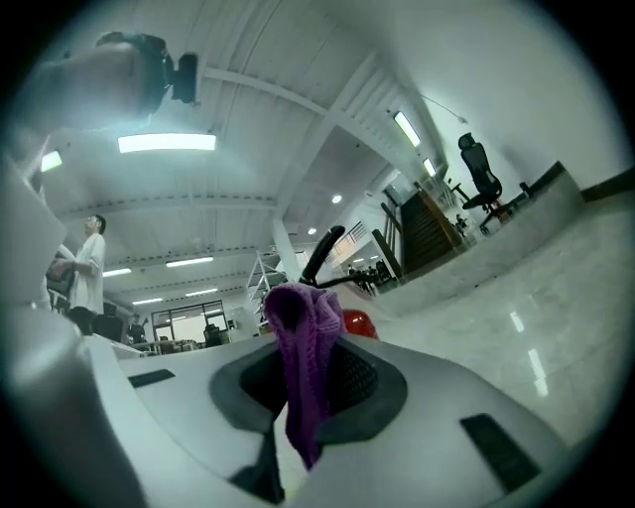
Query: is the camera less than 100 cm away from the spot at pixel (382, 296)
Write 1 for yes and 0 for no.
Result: 0
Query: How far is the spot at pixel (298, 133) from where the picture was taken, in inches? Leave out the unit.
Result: 78.0
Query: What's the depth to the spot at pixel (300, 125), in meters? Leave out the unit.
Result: 1.866
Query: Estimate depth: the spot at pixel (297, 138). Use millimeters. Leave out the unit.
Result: 2055
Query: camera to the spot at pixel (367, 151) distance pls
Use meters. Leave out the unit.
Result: 5.629
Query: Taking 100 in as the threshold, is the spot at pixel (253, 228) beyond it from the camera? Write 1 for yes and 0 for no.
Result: 1
